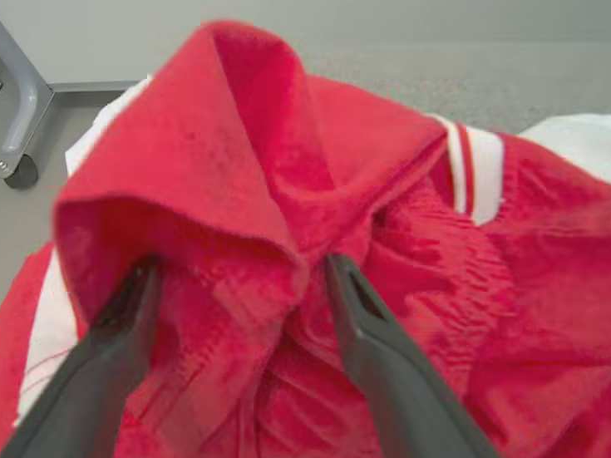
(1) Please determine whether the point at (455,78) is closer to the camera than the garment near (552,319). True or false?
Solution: False.
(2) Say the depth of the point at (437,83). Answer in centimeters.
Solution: Approx. 24.7 centimeters.
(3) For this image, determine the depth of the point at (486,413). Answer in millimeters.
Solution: Approx. 117 millimeters.
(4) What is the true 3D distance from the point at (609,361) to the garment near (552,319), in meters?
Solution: Approx. 0.017 meters.
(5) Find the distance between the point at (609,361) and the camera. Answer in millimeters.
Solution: Approx. 112 millimeters.
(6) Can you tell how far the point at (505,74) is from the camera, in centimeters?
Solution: Approx. 25.0 centimeters.
